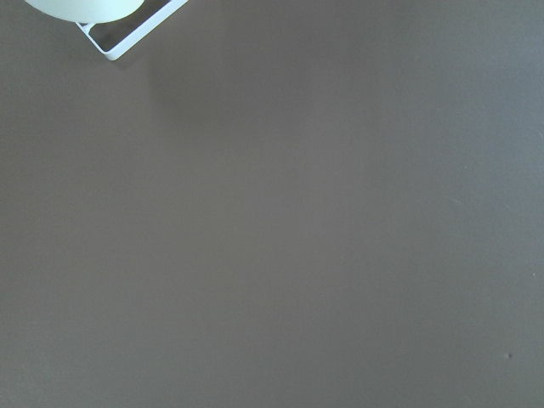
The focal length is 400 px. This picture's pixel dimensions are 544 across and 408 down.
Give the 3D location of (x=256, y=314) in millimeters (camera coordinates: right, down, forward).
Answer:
(-13, 86, 315)

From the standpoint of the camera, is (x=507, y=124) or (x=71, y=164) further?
(x=507, y=124)

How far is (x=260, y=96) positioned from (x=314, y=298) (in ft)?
0.55

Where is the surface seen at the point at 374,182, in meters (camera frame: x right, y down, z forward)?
(0.083, -0.020, 0.321)

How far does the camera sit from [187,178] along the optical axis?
0.31m

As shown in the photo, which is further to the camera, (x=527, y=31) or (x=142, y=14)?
(x=527, y=31)

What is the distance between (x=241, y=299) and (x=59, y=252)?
0.14 meters

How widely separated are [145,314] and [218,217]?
0.09 meters

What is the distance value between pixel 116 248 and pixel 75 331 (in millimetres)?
71

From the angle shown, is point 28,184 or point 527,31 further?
point 527,31

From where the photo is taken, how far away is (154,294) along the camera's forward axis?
30.9cm

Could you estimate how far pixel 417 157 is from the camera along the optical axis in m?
0.32

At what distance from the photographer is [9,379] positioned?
30.1 cm

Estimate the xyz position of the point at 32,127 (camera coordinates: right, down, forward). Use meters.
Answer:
(-0.183, -0.060, 0.302)

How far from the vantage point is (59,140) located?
0.995ft

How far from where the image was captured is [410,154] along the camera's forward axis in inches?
12.73

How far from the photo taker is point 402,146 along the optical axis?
0.32 meters

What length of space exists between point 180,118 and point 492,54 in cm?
26.2

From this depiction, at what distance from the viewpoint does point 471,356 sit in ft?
1.07

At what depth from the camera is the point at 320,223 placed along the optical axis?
31.8cm

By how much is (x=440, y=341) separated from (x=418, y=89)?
0.681ft
